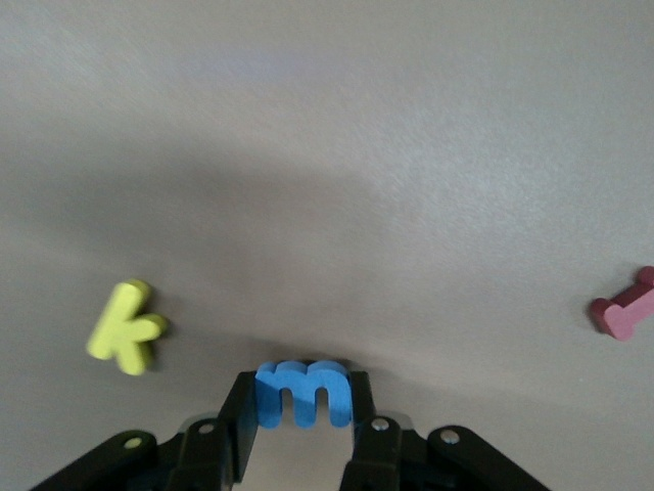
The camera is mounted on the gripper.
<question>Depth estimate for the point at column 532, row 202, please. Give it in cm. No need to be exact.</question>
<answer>Its depth is about 16 centimeters.</answer>
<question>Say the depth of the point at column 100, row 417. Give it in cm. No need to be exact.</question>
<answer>Depth: 17 centimeters.</answer>
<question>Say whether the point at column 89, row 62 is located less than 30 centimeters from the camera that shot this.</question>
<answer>yep</answer>
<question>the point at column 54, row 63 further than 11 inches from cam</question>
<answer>nope</answer>
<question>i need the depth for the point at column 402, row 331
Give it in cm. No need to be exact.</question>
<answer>It's about 16 centimeters away.</answer>
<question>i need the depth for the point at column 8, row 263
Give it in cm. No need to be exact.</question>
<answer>Somewhere near 16 centimeters.</answer>
